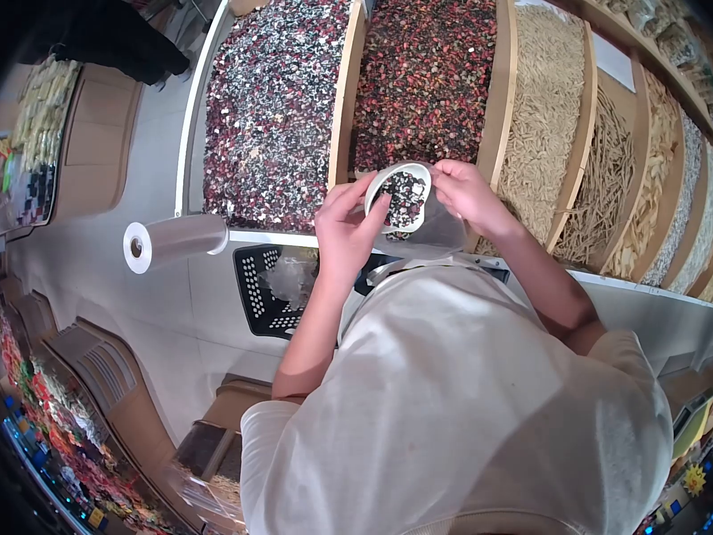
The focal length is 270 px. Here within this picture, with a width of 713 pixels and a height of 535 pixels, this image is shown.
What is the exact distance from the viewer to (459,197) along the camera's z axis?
1.133ft

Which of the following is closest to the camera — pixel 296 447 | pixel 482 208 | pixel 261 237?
pixel 296 447

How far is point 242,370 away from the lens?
1.62m

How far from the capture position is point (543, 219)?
50.9 cm

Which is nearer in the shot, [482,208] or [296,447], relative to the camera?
[296,447]

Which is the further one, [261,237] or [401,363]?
[261,237]

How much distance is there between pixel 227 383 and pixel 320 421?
1908 millimetres

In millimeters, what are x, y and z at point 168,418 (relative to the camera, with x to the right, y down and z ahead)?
(-1811, 1381, 1825)

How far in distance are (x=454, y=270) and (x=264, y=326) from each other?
3.066 feet

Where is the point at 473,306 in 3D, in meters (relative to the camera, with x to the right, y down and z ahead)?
(0.138, 0.046, 0.298)

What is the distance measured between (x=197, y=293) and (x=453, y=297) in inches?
65.15

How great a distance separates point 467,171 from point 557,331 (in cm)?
27.1

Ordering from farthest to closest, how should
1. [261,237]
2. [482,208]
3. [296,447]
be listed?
[261,237], [482,208], [296,447]

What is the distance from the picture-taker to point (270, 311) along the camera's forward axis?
1.16 metres

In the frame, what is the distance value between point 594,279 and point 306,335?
2.442 feet

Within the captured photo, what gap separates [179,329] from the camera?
1619 millimetres

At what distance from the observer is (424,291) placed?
0.33 m

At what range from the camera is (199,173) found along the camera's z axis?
0.65 metres

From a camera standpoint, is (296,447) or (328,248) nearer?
(296,447)

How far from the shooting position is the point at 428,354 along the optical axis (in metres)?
0.27

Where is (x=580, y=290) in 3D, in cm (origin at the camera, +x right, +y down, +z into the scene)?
(33.4, 3.1, 30.6)

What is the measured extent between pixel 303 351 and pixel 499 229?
32.7cm

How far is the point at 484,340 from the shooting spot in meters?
0.26
